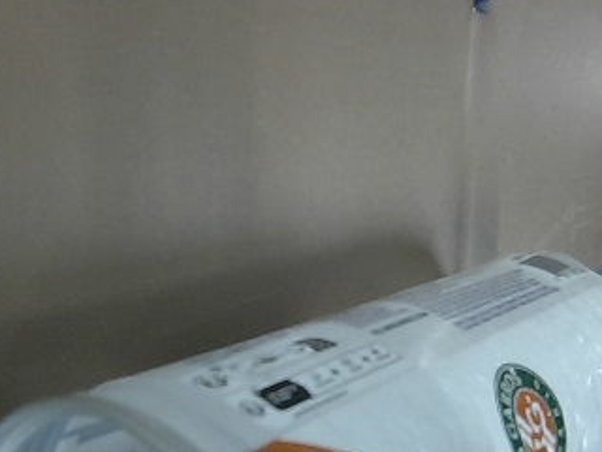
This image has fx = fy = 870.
depth reading for the surface at [399, 213] = 26.9cm.
less depth (the surface at [93, 147] vs the surface at [360, 257]) = The surface at [93, 147].
direct distance the surface at [360, 257]–the surface at [399, 213] = 2.5cm.
depth to the surface at [164, 170] = 18.4cm.
the surface at [249, 95] range from camera = 20.4cm.
depth at the surface at [264, 274] = 21.5cm.
the surface at [463, 353] depth value = 18.0cm.
